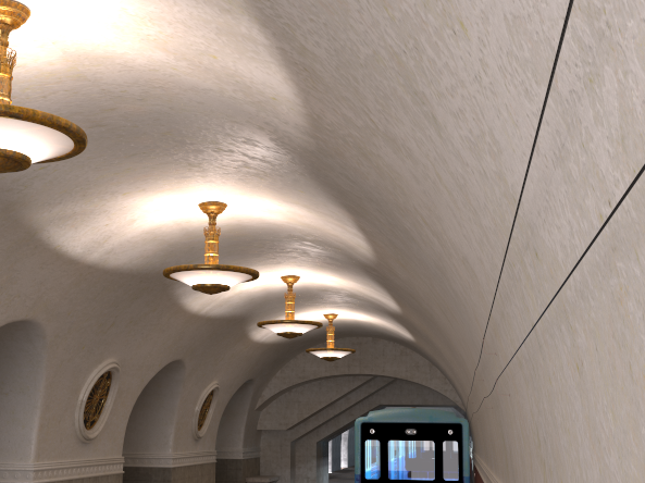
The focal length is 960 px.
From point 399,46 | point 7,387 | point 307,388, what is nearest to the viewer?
point 399,46

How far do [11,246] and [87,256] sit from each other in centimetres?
144

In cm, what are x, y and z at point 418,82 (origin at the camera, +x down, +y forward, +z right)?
(-51, 311, 30)

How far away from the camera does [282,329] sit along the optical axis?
14.4 metres

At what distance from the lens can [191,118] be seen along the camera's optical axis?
7.22m

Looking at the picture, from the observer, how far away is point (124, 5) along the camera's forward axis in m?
5.24

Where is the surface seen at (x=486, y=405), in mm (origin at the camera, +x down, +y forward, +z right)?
(1527, 9018, 1526)

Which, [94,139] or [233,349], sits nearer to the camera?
[94,139]

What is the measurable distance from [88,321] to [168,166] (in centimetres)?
405

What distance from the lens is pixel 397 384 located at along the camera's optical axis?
26.2 meters

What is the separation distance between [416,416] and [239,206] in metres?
9.34

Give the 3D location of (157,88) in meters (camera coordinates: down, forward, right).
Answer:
(-1.05, 6.64, -1.14)

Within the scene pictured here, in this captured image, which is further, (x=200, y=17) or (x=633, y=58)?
(x=200, y=17)

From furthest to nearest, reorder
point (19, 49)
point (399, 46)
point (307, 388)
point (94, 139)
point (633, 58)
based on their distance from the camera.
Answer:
point (307, 388) → point (94, 139) → point (19, 49) → point (399, 46) → point (633, 58)

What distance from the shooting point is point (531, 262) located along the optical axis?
2.66 m

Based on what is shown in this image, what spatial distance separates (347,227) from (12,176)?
324 cm

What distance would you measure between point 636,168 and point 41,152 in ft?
14.7

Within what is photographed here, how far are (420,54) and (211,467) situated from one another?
1856 cm

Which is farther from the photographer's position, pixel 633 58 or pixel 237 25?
pixel 237 25

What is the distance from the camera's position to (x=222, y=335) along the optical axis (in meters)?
17.5

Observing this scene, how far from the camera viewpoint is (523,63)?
69.8 inches

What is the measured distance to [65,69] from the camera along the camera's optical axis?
6.37m

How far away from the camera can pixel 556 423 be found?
3095 mm
